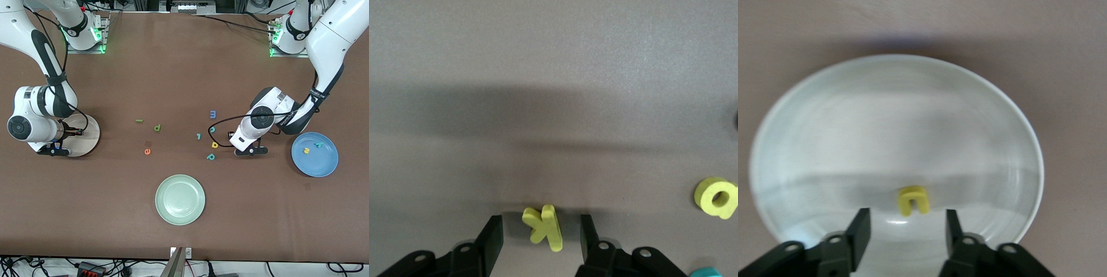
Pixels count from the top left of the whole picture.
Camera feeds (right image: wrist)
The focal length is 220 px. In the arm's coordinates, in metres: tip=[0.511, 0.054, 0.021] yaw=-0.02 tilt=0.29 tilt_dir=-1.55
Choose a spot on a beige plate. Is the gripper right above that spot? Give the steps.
Beige plate: pixel (825, 145)
Spot straight below the gripper: (909, 208)
Gap right in the image: about -0.059 m
Gap up in the image: about 0.054 m
Image right, in the arm's axes = (cos(yaw), sin(yaw)) = (cos(-0.02), sin(-0.02)) = (1.000, -0.020)
Image up, in the arm's axes = (-sin(yaw), cos(yaw)) = (0.020, 1.000)
Move = gap right * image right + gap up * image up = -0.059 * (1.000, -0.020) + 0.054 * (0.020, 1.000) = (-0.058, 0.055) m
Target = tip + move = (0.511, 0.054) + (-0.058, 0.055) = (0.453, 0.109) m
Length of the move = sqrt((-0.058)^2 + 0.055^2) = 0.080 m
Lined up (within 0.02 m)? 0.080 >= 0.02, so no
